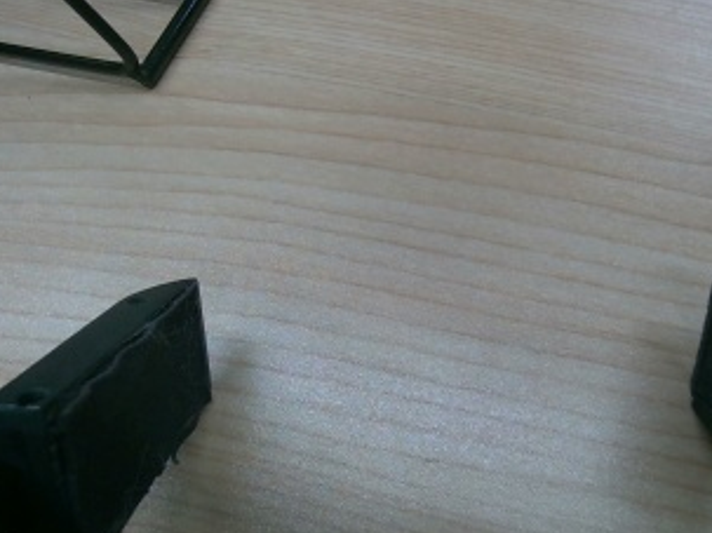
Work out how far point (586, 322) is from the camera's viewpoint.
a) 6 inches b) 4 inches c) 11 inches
b
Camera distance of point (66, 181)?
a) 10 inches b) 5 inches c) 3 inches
b
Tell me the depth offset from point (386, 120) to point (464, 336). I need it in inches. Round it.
-1 inch.
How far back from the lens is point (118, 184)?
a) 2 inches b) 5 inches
b
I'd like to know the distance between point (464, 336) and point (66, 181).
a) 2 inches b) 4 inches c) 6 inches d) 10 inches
b
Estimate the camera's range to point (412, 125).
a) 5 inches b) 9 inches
a
